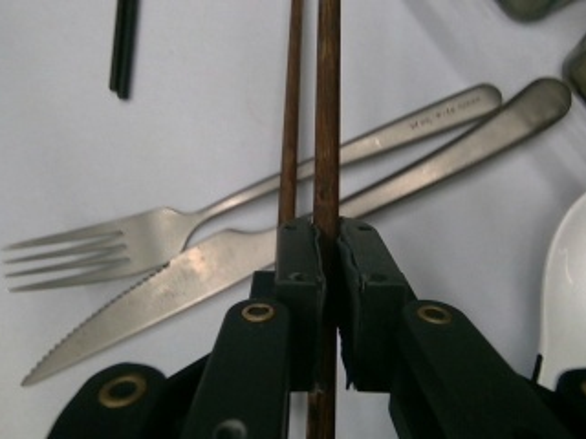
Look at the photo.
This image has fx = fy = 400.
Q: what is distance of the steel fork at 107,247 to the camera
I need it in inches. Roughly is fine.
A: The camera is 6in from the steel fork at 107,247.
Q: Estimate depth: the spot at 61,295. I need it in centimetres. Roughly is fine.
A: Roughly 16cm from the viewpoint.
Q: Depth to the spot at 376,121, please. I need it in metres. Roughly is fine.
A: 0.16m, roughly.
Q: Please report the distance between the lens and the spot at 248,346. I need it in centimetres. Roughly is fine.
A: Maybe 6cm.
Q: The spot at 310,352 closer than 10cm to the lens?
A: yes
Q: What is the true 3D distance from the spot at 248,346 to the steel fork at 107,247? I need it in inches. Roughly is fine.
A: Approximately 5in.
